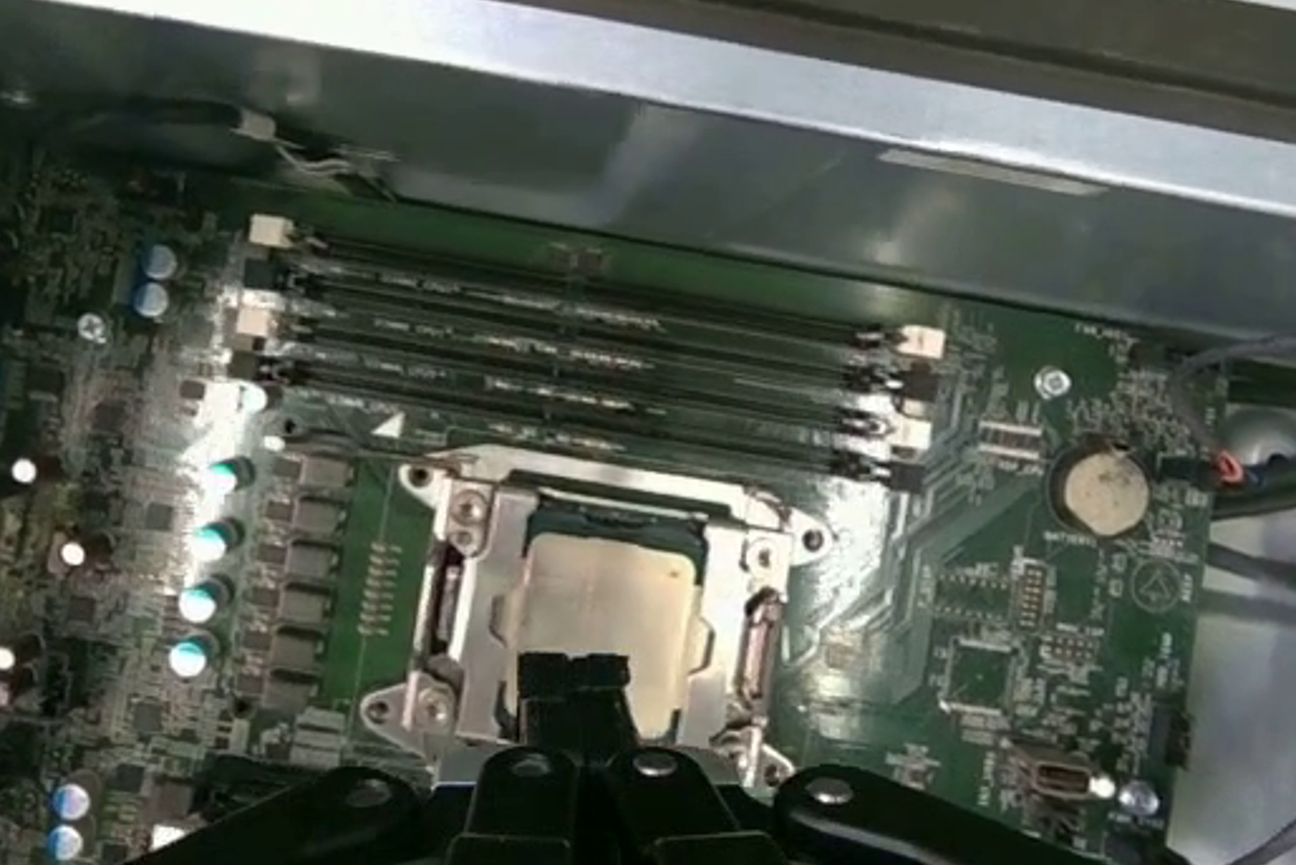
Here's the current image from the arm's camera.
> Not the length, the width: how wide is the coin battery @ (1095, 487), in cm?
2.3
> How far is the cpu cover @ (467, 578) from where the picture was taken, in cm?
22.8
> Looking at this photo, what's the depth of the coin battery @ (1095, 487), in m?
0.233
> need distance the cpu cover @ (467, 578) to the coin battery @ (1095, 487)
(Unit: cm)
14.8
